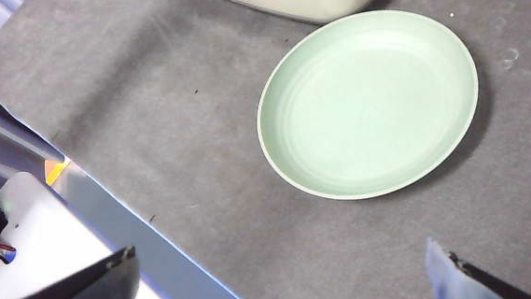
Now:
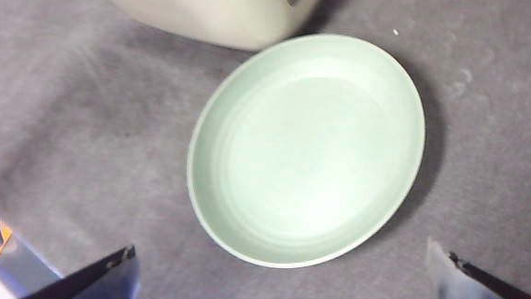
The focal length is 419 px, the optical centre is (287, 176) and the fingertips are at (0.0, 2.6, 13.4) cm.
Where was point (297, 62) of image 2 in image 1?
[361, 34]
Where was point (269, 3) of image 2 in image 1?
out of view
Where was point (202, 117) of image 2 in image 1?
[271, 75]
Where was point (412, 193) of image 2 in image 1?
[459, 148]
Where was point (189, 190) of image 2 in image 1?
[259, 134]
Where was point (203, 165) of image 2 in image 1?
[270, 116]
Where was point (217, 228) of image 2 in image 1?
[282, 167]
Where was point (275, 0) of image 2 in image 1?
out of view
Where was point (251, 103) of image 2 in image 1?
[316, 67]
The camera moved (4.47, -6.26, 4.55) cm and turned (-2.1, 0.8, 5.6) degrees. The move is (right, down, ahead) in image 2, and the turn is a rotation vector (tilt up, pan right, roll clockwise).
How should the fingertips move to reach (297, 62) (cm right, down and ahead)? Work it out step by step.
Same point in image 1: (361, 34)
Lens distortion: small
Corrected for the turn = (361, 34) rotated by (2.1, -0.8, -5.6) degrees = (341, 11)
Parallax in y = 11 − 62 = -51 px
Pixels from centre = 11 − 176 = -165 px
Depth = (focal length × move down − pixels from centre × move ahead) ÷ parallax = (419 × (-6.26) − (-165) × 4.55) ÷ (-51) = (-2622.94 − (-750.75)) ÷ (-51) = -1872.19 ÷ (-51) = 36.7 cm
Right of the camera = (x − centre x) × depth ÷ focal length = (297 − 287) × 36.7 ÷ 419 = 0.9 cm
Down from the camera = (y − centre y) × depth ÷ focal length = (62 − 176) × 36.7 ÷ 419 = -10.0 cm
Offset = (right, down, depth) − fingertips = (0.9, -10.0, 36.7) − (0.0, 2.6, 13.4) = (0.9, -12.6, 23.3) cm
Would the fingertips close on that exact spot? no
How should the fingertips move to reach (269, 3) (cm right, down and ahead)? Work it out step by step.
Same point in image 1: out of view, so can't triangulate
Depth by eye ≈ 33.9 cm
Right of the camera = (x − centre x) × depth ÷ focal length = (269 − 287) × 33.9 ÷ 419 = -1.5 cm
Down from the camera = (y − centre y) × depth ÷ focal length = (3 − 176) × 33.9 ÷ 419 = -14.0 cm
Offset = (right, down, depth) − fingertips = (-1.5, -14.0, 33.9) − (0.0, 2.6, 13.4) = (-1.5, -16.6, 20.5) cm
Would the fingertips close on that exact spot? no
